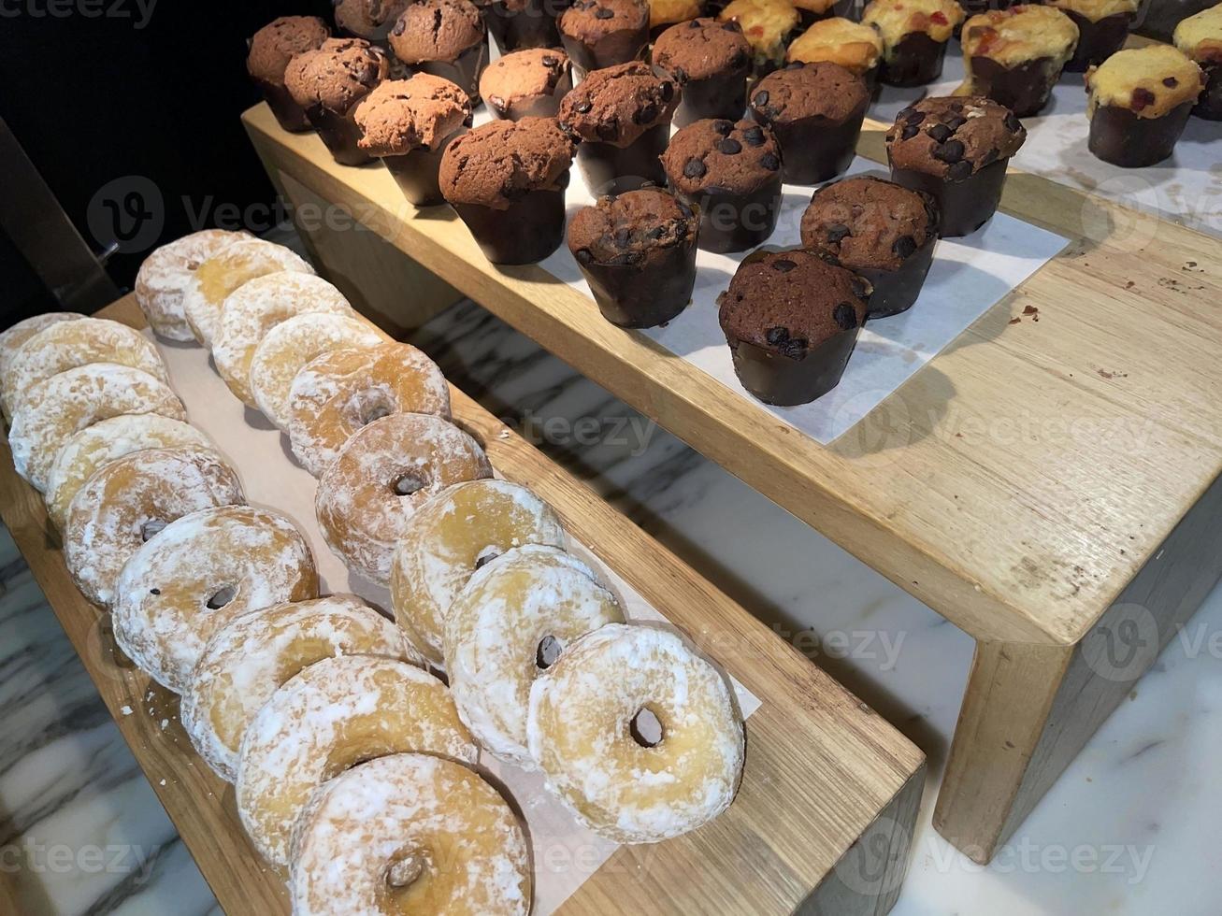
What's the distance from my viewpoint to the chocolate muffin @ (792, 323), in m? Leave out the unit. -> 0.519
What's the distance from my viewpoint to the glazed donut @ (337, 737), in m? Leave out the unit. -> 0.468
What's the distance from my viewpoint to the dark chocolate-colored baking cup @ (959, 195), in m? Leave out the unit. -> 0.581
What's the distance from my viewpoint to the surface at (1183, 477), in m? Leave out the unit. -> 0.493
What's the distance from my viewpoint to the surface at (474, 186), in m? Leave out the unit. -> 0.614
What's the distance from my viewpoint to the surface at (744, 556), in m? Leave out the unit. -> 0.761
